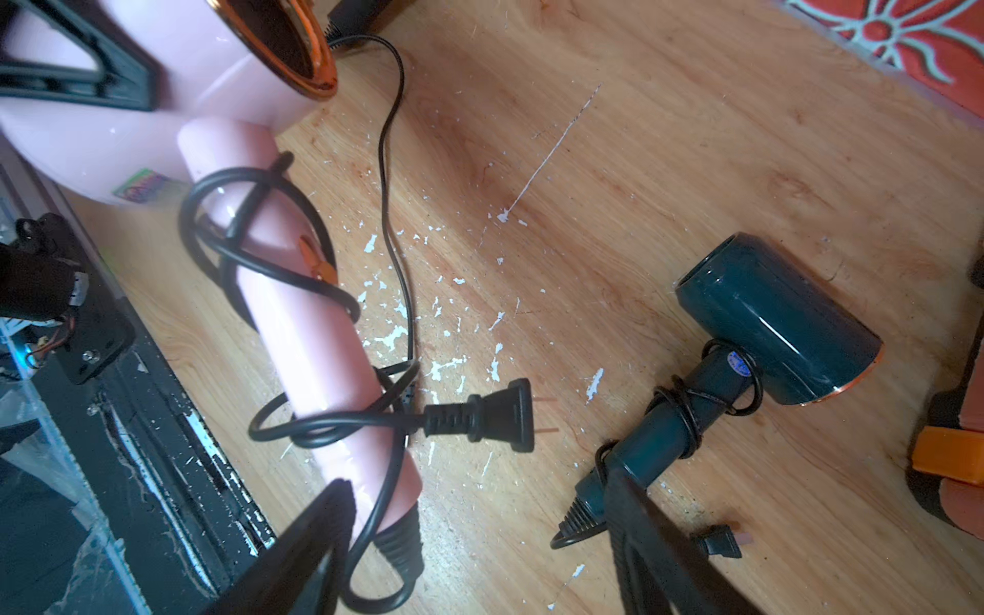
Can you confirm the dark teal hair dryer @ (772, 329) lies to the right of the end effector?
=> yes
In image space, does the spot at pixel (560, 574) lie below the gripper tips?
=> yes
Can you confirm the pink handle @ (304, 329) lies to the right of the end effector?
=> no
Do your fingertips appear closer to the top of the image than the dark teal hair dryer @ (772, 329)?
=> no
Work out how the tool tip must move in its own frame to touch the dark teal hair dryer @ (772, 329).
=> 20.5 cm to the right, 3.9 cm down, 14.9 cm forward
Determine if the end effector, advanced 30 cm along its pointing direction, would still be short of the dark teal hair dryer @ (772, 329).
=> no
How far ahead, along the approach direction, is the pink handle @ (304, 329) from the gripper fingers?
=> 5.0 cm
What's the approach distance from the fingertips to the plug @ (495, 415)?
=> 4.1 cm
